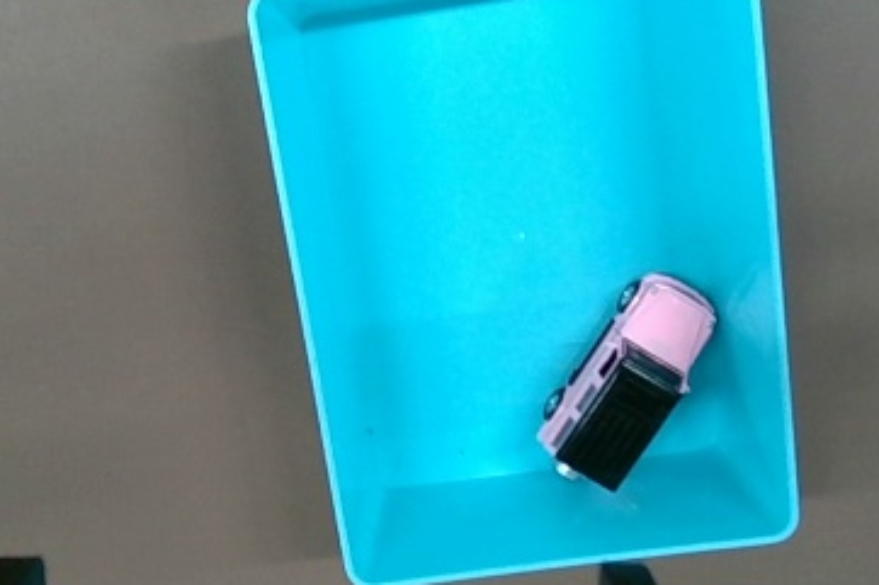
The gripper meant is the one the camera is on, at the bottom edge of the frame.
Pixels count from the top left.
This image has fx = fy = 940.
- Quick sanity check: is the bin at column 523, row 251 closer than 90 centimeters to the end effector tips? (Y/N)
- Y
